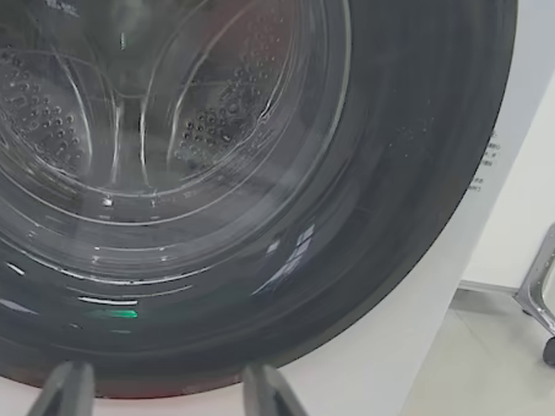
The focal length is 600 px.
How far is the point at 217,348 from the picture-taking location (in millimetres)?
427

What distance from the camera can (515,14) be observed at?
1.225ft

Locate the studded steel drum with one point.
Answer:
(117,98)

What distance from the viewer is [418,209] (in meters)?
0.399

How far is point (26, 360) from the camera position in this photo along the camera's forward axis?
410 millimetres

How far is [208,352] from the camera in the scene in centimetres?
43.2
